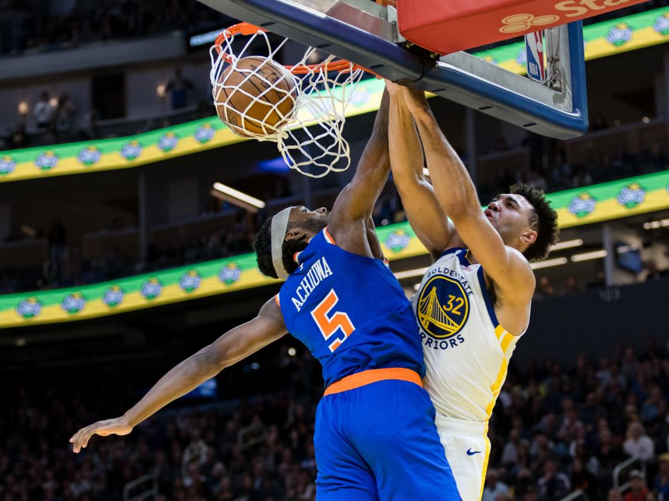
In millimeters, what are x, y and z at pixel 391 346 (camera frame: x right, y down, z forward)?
(218, 370, 3939)

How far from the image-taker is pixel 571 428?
13407mm

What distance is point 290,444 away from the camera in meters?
17.8

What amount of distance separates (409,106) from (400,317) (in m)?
0.84

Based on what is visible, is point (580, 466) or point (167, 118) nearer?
point (580, 466)

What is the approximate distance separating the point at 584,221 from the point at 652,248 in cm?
282

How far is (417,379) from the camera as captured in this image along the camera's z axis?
3.98 m

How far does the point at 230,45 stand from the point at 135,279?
19097mm

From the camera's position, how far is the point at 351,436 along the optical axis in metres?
3.85

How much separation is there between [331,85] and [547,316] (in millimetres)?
14665

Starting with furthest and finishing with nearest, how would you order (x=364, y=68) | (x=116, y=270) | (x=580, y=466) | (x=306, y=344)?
(x=116, y=270) → (x=580, y=466) → (x=306, y=344) → (x=364, y=68)

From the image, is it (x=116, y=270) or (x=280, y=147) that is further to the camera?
(x=116, y=270)

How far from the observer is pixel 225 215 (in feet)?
83.3

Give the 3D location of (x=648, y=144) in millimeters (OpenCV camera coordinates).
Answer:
(6231, -2097, 20282)

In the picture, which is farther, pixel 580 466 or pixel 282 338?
pixel 282 338

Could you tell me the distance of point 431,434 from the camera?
3.87 m

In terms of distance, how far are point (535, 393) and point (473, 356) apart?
38.2 ft

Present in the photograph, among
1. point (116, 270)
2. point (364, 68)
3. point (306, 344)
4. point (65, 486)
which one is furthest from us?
point (116, 270)

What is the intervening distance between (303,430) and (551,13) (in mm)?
14411

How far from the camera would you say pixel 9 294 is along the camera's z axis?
24.1 m

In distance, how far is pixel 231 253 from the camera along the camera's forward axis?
73.7 ft

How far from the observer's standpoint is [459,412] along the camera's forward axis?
408cm

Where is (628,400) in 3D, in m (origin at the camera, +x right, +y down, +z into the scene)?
(3.95, 2.02, 13.72)
